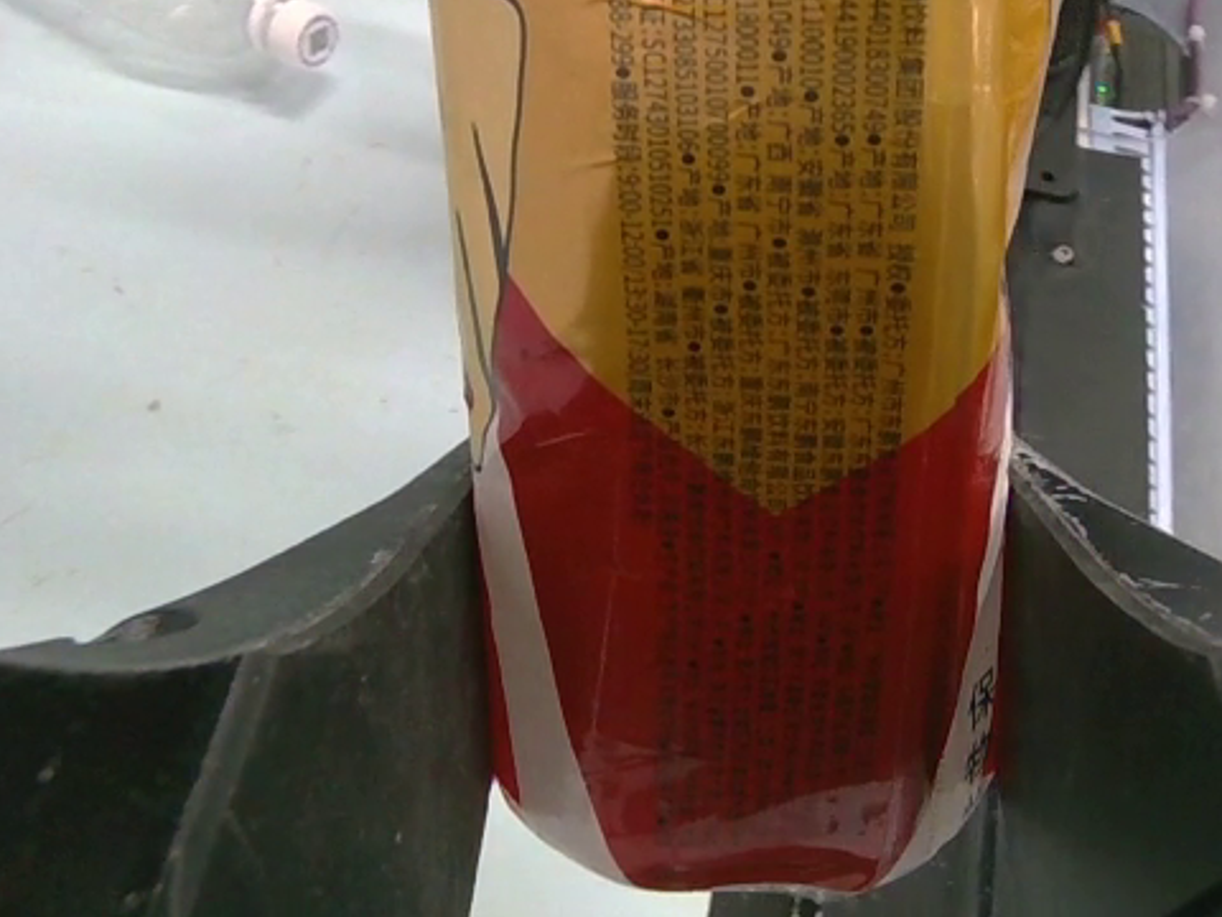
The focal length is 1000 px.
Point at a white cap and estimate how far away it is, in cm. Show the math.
Pixel: (291, 29)
Opposite edges: (275, 58), (309, 1)
Span in the image = sqrt((309 - 275)^2 + (58 - 1)^2) = 66 px
Physical span: about 2.9 cm
Distance = focal length * physical span / span in the image = 1000 * 2.9 / 66 = 43.9 cm
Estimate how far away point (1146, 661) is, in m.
0.07
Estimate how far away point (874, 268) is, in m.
0.09
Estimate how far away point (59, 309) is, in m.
0.40
